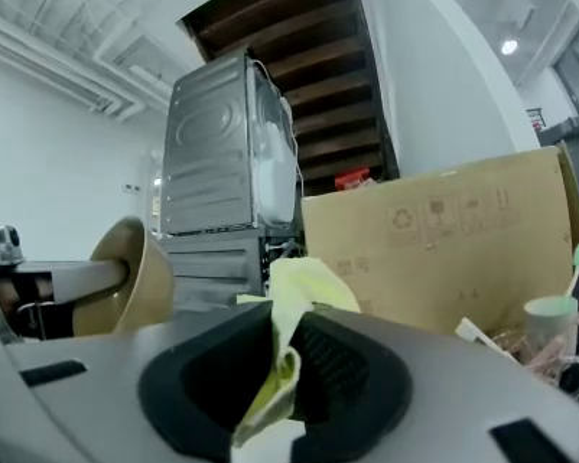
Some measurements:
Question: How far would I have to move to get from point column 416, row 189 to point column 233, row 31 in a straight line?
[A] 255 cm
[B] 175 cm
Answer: B

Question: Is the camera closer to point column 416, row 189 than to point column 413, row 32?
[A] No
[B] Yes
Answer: B

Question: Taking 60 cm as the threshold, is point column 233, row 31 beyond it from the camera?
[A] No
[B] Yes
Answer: B

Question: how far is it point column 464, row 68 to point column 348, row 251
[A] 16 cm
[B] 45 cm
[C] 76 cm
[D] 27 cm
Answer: C

